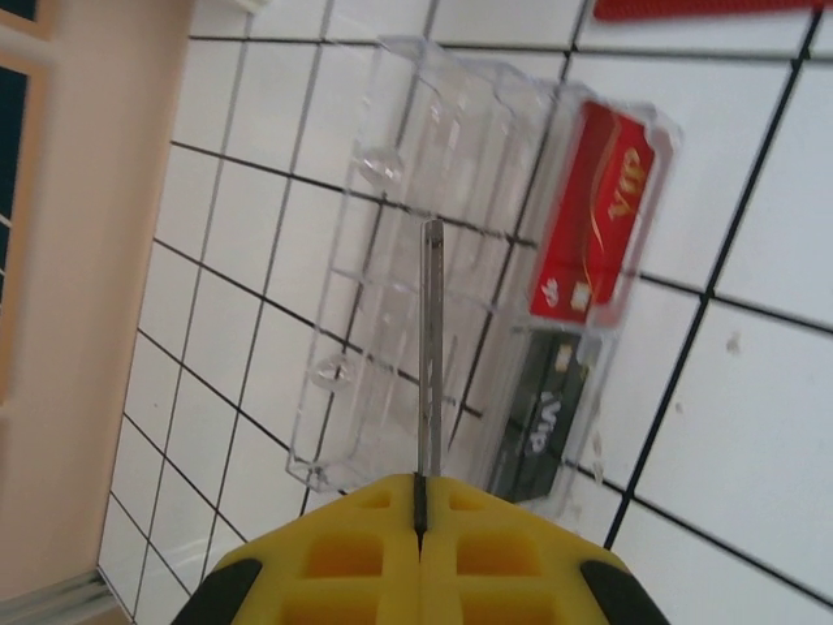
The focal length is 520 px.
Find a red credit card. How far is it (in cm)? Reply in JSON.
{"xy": [596, 207], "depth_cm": 22.0}
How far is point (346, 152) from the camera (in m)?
0.360
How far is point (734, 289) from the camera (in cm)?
21.7
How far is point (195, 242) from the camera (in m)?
0.481
